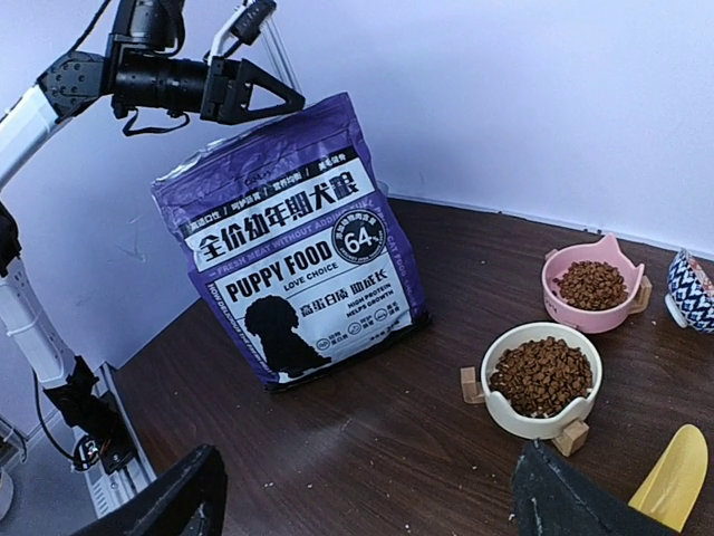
Test item: indicate whether the kibble at (541, 374) is located left or right of the gripper.
Answer:
Right
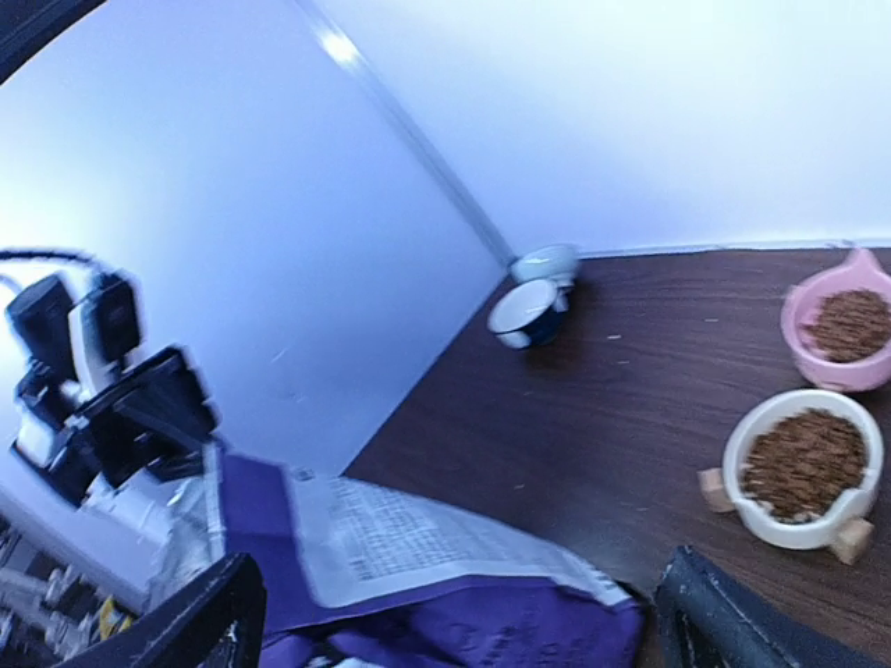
Test item: indicate whether the kibble at (799, 466) is located left or right of the gripper.
Answer:
Right
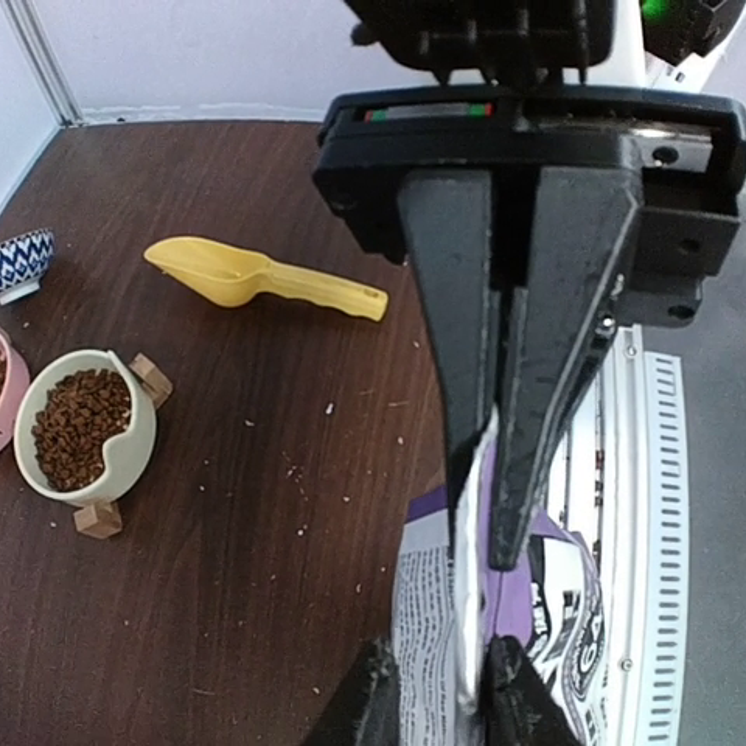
Test item: indicate whether the yellow plastic scoop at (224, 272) is located left or right of the gripper.
Answer:
Left
